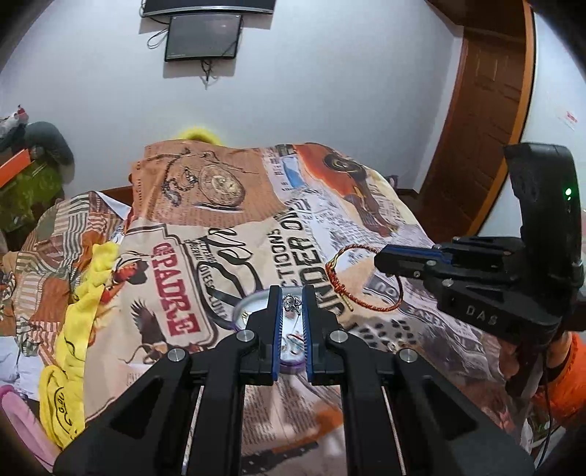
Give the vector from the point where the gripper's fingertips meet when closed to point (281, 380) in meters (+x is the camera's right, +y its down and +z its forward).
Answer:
(-0.012, 0.116, 0.069)

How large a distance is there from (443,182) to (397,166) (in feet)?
1.603

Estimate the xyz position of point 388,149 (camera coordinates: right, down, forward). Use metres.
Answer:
(0.825, -0.752, 1.734)

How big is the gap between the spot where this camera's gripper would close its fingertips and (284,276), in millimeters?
183

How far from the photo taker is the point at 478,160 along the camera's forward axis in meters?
1.348

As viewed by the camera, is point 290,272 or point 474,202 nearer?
point 290,272

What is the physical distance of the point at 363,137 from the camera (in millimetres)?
1580

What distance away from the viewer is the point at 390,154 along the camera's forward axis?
5.827 ft

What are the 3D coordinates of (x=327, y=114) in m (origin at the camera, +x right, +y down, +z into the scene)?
(0.234, -0.836, 1.372)

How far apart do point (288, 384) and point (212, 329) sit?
0.107 m

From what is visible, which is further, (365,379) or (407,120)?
(407,120)

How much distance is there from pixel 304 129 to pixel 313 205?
113.7cm

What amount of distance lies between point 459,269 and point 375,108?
173.1cm

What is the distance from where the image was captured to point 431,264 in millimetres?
130

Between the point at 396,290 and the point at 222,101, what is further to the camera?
the point at 222,101

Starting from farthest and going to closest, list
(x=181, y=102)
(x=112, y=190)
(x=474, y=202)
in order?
(x=474, y=202) → (x=181, y=102) → (x=112, y=190)

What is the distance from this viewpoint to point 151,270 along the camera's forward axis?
0.844 ft

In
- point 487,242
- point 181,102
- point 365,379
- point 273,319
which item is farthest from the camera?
point 181,102

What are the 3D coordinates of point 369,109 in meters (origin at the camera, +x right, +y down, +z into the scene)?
(0.570, -0.951, 1.431)

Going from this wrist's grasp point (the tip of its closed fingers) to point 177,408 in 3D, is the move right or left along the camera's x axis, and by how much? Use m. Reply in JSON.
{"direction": "left", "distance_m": 0.033}

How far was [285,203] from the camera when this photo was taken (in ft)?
1.860

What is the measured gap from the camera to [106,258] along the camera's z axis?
1.132ft

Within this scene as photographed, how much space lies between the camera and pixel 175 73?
87.6cm

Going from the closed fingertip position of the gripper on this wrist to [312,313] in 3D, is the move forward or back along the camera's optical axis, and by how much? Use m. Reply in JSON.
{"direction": "back", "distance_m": 0.037}

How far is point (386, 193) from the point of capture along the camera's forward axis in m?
0.692

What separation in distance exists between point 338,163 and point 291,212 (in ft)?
1.303

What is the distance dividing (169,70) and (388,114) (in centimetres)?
159.5
